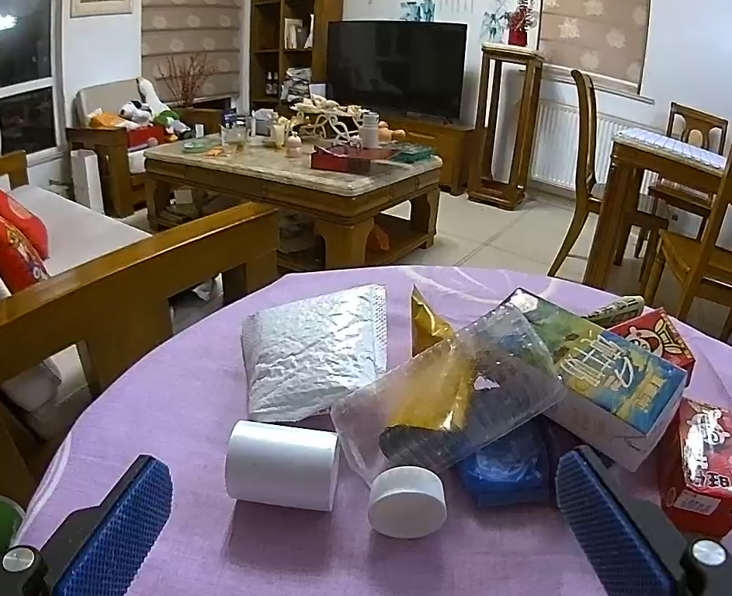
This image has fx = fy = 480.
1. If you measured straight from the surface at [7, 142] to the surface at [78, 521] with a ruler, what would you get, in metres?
3.77
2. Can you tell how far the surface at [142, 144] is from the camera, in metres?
2.87
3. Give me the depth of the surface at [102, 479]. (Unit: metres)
0.22
